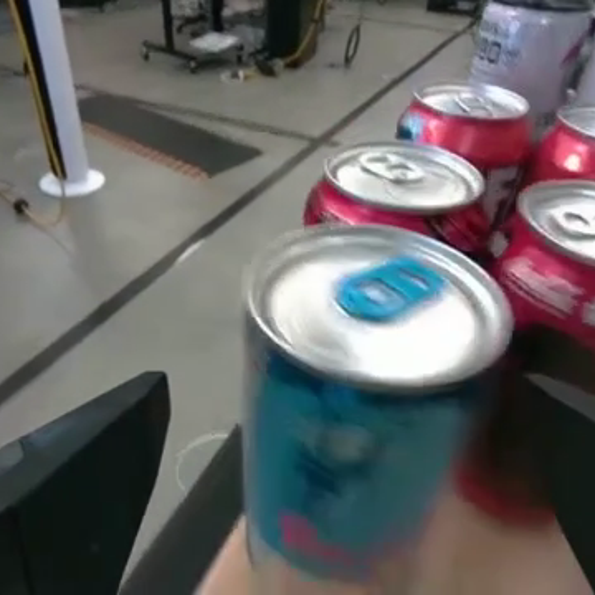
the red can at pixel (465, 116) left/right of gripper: Right.
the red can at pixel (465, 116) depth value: 237 mm.
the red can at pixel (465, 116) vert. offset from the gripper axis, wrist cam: 52 mm up.
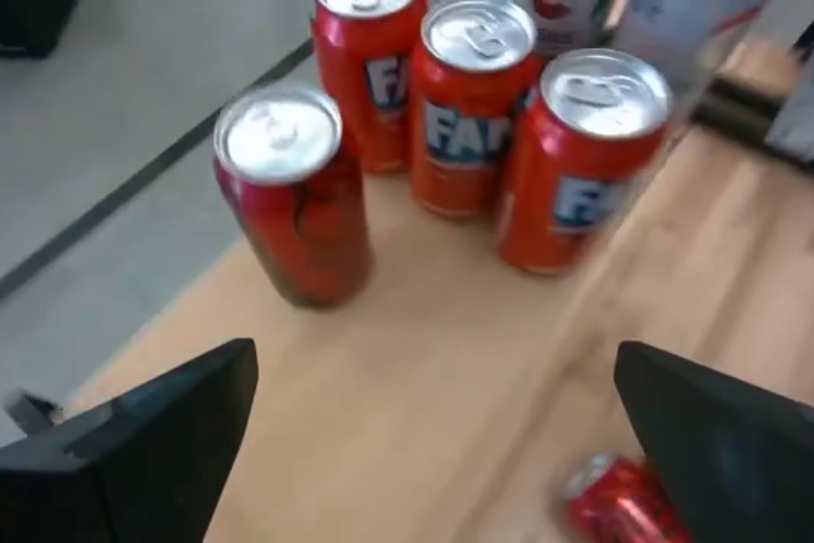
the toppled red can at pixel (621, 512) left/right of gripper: Right.
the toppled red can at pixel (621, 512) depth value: 320 mm.
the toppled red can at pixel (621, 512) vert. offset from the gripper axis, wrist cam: 200 mm down.
